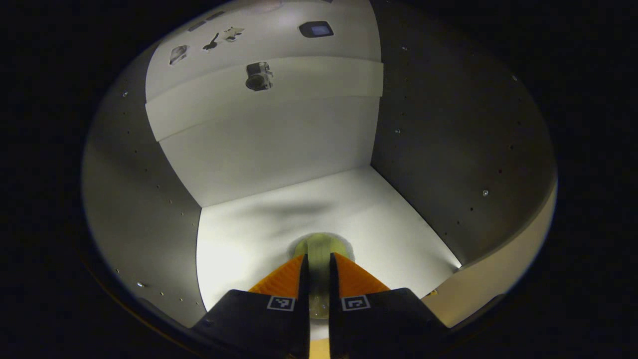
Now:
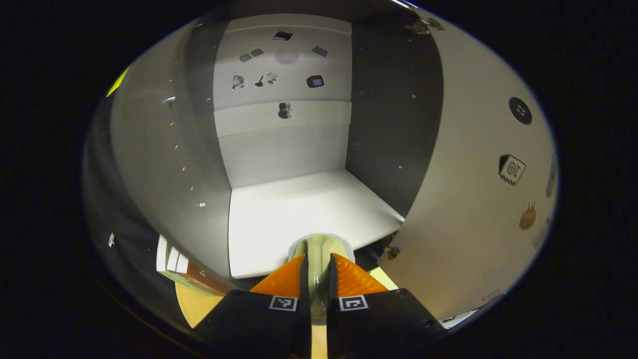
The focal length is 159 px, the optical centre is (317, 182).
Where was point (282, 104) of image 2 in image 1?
[253, 67]
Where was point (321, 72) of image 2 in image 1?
[326, 18]
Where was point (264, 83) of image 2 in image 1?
[220, 41]
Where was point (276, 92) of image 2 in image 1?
[242, 51]
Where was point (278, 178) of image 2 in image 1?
[266, 188]
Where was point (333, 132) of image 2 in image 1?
[353, 110]
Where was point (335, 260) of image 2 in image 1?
on the gripper
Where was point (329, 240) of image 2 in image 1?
moved
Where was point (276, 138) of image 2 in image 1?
[249, 128]
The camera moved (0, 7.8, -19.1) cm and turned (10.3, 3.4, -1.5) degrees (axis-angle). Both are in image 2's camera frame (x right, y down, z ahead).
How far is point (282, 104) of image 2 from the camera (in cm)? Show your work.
Same point in image 1: (253, 67)
Lens distortion: too large to triangulate
Depth ~ 36.5 cm
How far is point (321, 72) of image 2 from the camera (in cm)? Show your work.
Same point in image 1: (326, 18)
Lens distortion: too large to triangulate
Depth ~ 35.4 cm
